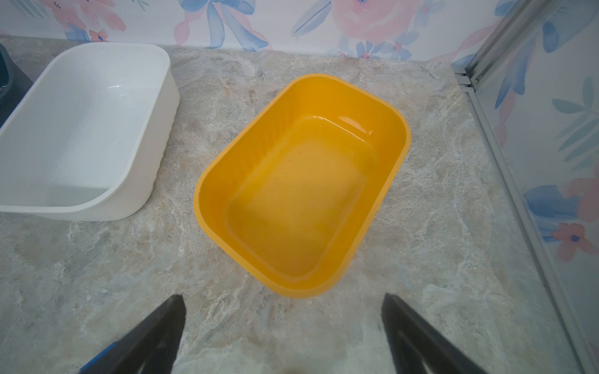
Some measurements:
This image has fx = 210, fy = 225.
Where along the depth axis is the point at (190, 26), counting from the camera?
Somewhere near 40.7 centimeters.

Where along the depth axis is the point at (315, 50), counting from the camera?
Somewhere near 42.3 centimeters.

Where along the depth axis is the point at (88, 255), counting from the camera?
Somewhere near 24.6 centimeters.

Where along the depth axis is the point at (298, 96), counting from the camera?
Somewhere near 29.2 centimeters.

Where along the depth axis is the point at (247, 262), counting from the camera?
Somewhere near 18.0 centimeters.

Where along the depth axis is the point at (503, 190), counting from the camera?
Somewhere near 28.7 centimeters.

